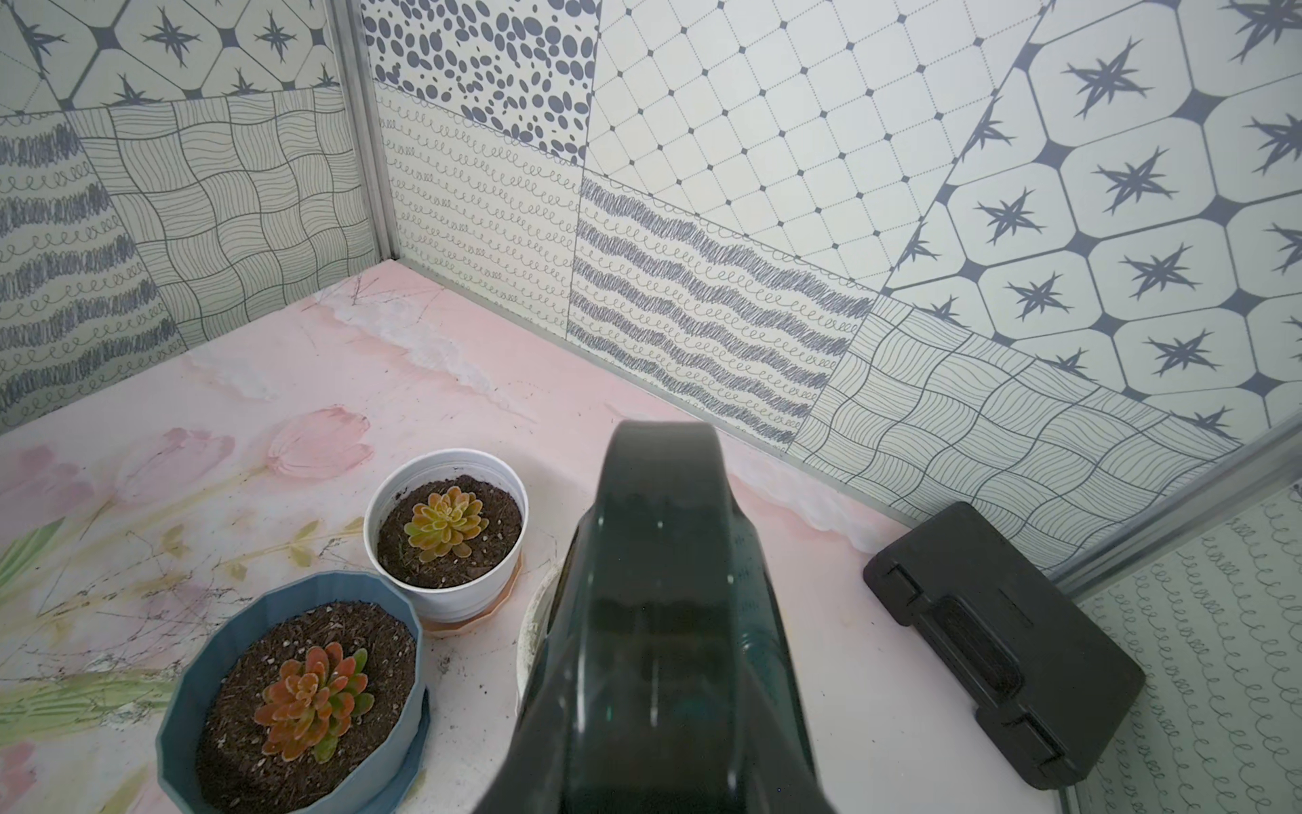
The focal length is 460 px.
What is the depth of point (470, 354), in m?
0.709
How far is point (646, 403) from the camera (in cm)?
71.8
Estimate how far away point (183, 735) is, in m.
0.272
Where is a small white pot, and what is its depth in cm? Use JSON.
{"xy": [441, 603], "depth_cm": 36.2}
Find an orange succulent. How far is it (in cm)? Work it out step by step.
Pixel: (309, 707)
Edge pixels: (279, 674), (348, 728)
Span in the image = √((348 − 279)² + (728 − 674)²) = 88 px
Actual span ≈ 5.7 cm
Depth = focal length × actual span / span in the image = 460 × 5.7 / 88 = 29.8 cm
